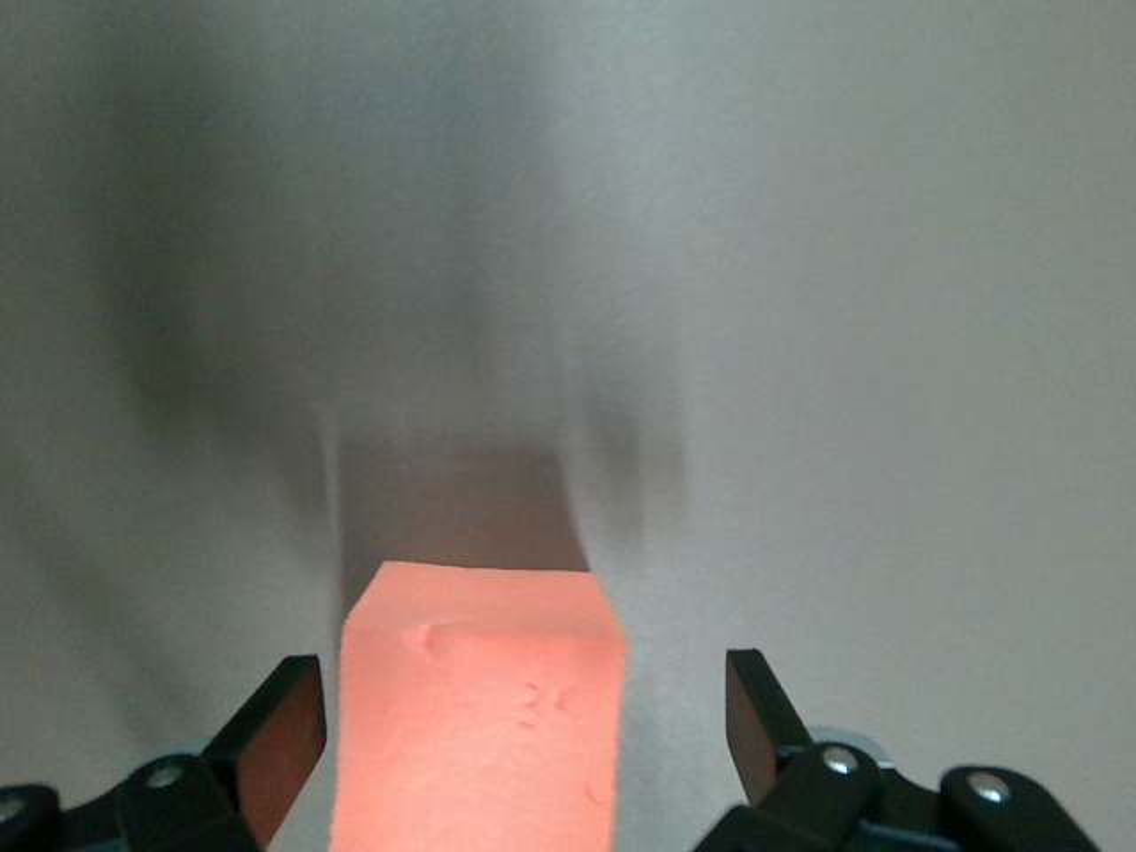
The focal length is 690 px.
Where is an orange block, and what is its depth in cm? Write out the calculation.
Pixel: (483, 673)
Edges: (341, 705), (616, 719)
Span in pixels = √((616 - 341)² + (719 - 705)²) = 275 px
Real span ≈ 6.0 cm
Distance = focal length · real span / span in pixels = 690 · 6.0 / 275 = 15.1 cm
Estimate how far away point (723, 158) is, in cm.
19.8
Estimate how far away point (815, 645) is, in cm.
20.8
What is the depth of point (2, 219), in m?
0.180
